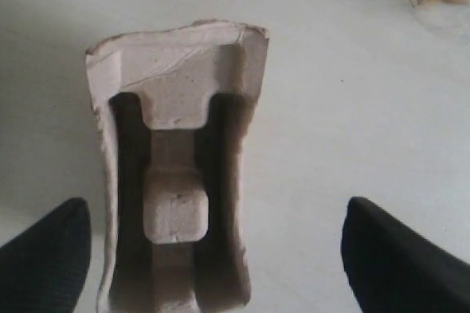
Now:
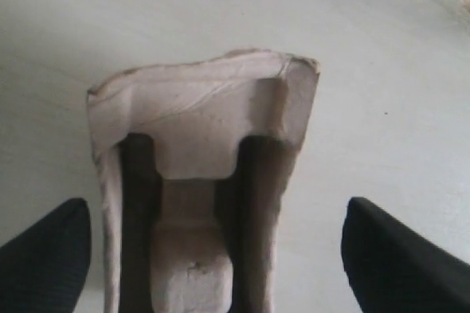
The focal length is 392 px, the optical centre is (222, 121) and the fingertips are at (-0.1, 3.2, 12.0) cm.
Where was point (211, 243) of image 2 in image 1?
[190, 180]
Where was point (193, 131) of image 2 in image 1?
[172, 90]
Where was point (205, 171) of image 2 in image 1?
[183, 123]
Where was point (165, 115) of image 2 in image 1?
[148, 76]
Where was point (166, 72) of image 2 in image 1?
[145, 38]
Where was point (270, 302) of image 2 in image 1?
[238, 226]
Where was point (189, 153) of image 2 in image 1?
[170, 107]
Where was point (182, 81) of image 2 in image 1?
[159, 47]
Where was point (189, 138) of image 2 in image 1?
[168, 95]
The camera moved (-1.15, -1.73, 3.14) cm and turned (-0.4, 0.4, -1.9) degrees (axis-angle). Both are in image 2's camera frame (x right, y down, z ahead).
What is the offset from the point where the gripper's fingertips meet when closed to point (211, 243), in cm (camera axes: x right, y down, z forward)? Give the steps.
Same point in image 1: (190, 180)
Lens distortion: small
Without the rotation = (190, 180) rotated by (0.4, -0.4, 1.9) degrees = (185, 176)
Disparity in y = 176 - 243 = -67 px
Pixels from centre = 176 - 121 = 55 px
Depth = (focal length * move down - pixels from centre * move ahead) / disparity = (392 * (-1.73) - 55 * 3.14) / (-67) = (-678.16 - 172.7) / (-67) = -850.86 / (-67) = 12.7 cm
Right of the camera = (x - centre x) * depth / focal length = (211 - 222) * 12.7 / 392 = -0.4 cm
Down from the camera = (y - centre y) * depth / focal length = (243 - 121) * 12.7 / 392 = 4.0 cm
Offset = (right, down, depth) - fingertips = (-0.4, 4.0, 12.7) - (-0.1, 3.2, 12.0) = (-0.3, 0.8, 0.7) cm
If I closed now, would that point be between the fingertips? yes
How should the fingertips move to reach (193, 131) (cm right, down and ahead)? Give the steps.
Same point in image 1: (172, 90)
Lens distortion: small
Without the rotation = (172, 90) rotated by (0.4, -0.4, 1.9) degrees = (170, 86)
Disparity in y = 86 - 131 = -45 px
Pixels from centre = 86 - 121 = -35 px
Depth = (focal length * move down - pixels from centre * move ahead) / disparity = (392 * (-1.73) - (-35) * 3.14) / (-45) = (-678.16 - (-109.9)) / (-45) = -568.26 / (-45) = 12.6 cm
Right of the camera = (x - centre x) * depth / focal length = (193 - 222) * 12.6 / 392 = -0.9 cm
Down from the camera = (y - centre y) * depth / focal length = (131 - 121) * 12.6 / 392 = 0.3 cm
Offset = (right, down, depth) - fingertips = (-0.9, 0.3, 12.6) - (-0.1, 3.2, 12.0) = (-0.8, -2.9, 0.6) cm
If I closed now, would that point be between the fingertips? no
